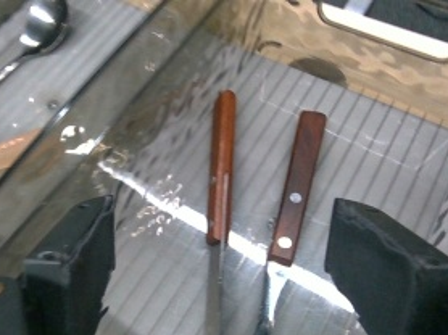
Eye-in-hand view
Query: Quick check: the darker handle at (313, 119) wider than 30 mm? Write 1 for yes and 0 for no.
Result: 0
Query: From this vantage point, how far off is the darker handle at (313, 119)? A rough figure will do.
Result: 212 mm
